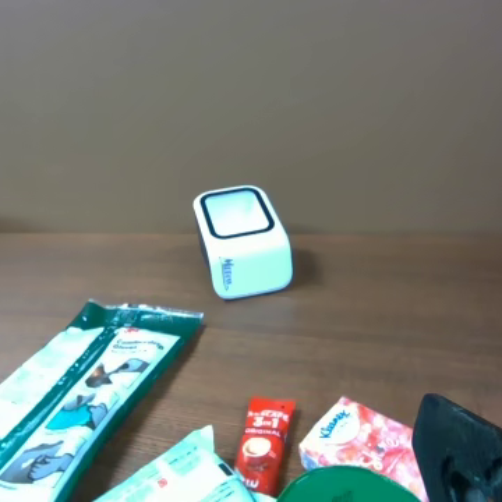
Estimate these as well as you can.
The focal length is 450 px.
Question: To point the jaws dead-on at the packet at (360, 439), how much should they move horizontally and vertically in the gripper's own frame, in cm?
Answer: 10.3 cm to the right, 15.6 cm down

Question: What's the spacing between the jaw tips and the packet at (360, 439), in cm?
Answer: 23.3 cm

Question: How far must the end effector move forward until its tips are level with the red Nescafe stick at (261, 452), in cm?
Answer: 14.2 cm

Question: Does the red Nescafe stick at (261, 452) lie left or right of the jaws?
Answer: Right

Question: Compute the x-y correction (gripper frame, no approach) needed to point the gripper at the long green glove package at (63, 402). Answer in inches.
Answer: 4.2 in to the left, 7.3 in down

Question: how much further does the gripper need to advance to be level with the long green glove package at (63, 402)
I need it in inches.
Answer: 7.9 in

